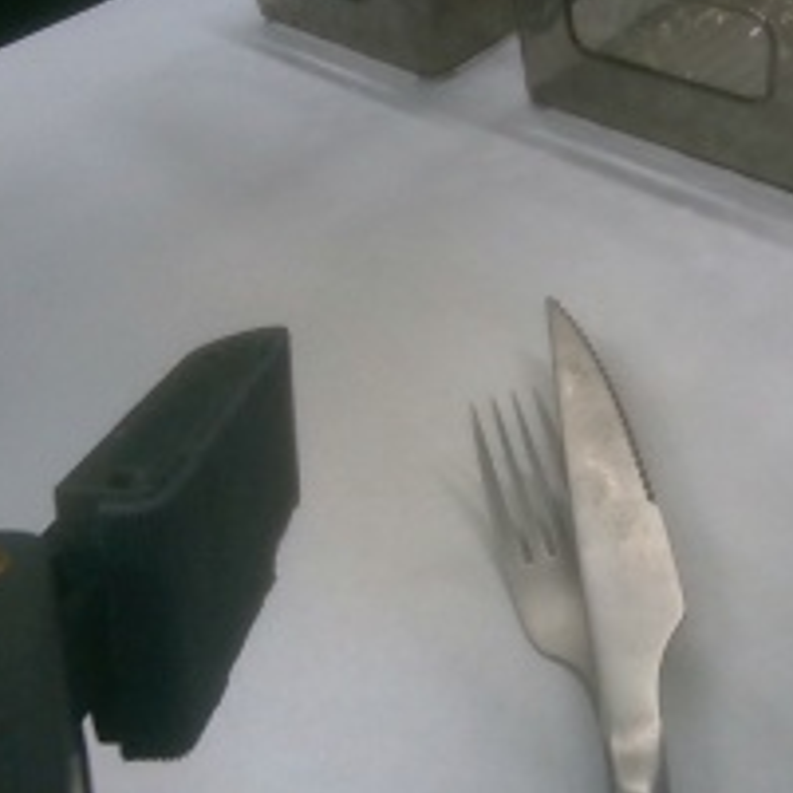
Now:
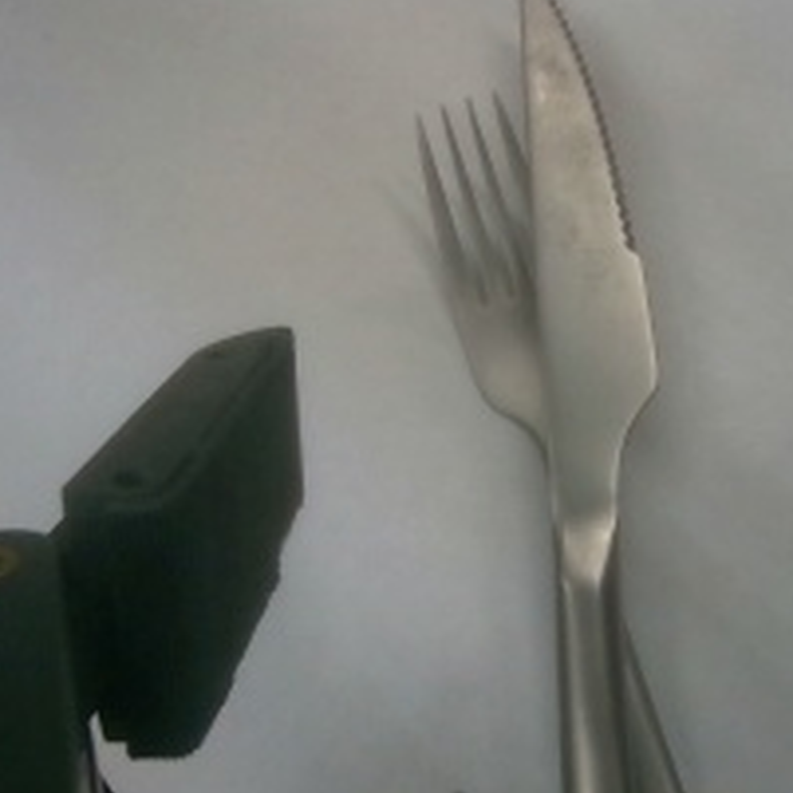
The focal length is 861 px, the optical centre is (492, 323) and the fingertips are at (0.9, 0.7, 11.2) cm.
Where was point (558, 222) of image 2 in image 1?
[589, 484]
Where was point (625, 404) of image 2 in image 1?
[658, 628]
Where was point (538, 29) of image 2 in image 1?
[564, 343]
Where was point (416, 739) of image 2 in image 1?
out of view
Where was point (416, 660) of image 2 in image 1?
out of view
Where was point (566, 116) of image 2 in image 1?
[590, 403]
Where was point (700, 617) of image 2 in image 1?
out of view
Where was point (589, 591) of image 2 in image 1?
out of view
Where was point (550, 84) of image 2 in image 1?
[575, 381]
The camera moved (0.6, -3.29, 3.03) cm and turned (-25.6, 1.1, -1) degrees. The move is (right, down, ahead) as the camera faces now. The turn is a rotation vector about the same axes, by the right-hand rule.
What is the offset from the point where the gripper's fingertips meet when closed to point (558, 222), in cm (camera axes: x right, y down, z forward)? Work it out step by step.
In image 1: (589, 484)
Lens distortion: small
With the camera's turn undone = (589, 484) rotated by (25.6, -1.1, 1) degrees = (574, 94)
Shift in y = 94 − 222 = -128 px
Pixels from centre = 94 − 323 = -229 px
Depth = (focal length × move down − pixels from centre × move ahead) ÷ shift = (861 × (-3.29) − (-229) × 3.03) ÷ (-128) = (-2832.69 − (-693.87)) ÷ (-128) = -2138.82 ÷ (-128) = 16.7 cm
Right of the camera = (x − centre x) × depth ÷ focal length = (558 − 492) × 16.7 ÷ 861 = 1.3 cm
Down from the camera = (y − centre y) × depth ÷ focal length = (222 − 323) × 16.7 ÷ 861 = -2.0 cm
Offset = (right, down, depth) − fingertips = (1.3, -2.0, 16.7) − (0.9, 0.7, 11.2) = (0.4, -2.7, 5.5) cm
Between the fingers? no
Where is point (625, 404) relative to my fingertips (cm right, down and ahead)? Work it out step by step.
In image 1: (658, 628)
Lens distortion: small
With the camera's turn undone = (658, 628) rotated by (25.6, -1.1, 1) degrees = (631, 233)
Shift in y = 233 − 404 = -171 px
Pixels from centre = 233 − 323 = -90 px
Depth = (focal length × move down − pixels from centre × move ahead) ÷ shift = (861 × (-3.29) − (-90) × 3.03) ÷ (-171) = (-2832.69 − (-272.7)) ÷ (-171) = -2559.99 ÷ (-171) = 15.0 cm
Right of the camera = (x − centre x) × depth ÷ focal length = (625 − 492) × 15.0 ÷ 861 = 2.3 cm
Down from the camera = (y − centre y) × depth ÷ focal length = (404 − 323) × 15.0 ÷ 861 = 1.4 cm
Offset = (right, down, depth) − fingertips = (2.3, 1.4, 15.0) − (0.9, 0.7, 11.2) = (1.4, 0.7, 3.8) cm
Between the fingers? no
